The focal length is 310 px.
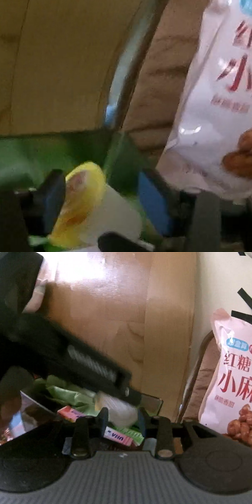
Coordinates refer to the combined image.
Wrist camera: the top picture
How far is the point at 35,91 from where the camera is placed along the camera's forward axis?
25.8 centimetres

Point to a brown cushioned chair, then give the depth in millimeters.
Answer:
(171, 52), 277 millimeters

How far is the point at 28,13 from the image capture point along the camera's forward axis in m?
0.202

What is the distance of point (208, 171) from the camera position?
287mm

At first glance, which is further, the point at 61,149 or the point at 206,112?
the point at 206,112

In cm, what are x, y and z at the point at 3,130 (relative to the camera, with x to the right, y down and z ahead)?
(-11.6, 0.5, 27.8)

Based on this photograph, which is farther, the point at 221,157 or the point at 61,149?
the point at 221,157

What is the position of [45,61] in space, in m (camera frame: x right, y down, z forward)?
(-0.065, -0.051, 0.239)

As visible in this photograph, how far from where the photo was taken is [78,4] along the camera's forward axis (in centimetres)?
21.1

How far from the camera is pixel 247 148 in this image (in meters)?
0.267

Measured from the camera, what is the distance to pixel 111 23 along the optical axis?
0.774ft

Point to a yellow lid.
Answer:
[96, 204]

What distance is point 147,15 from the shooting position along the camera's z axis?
249 mm

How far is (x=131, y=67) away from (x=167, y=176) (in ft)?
0.352

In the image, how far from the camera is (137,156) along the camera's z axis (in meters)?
0.207

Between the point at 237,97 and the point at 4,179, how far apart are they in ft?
0.628

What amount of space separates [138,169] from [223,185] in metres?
0.129

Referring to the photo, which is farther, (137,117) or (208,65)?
(137,117)

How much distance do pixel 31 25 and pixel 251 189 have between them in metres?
0.264
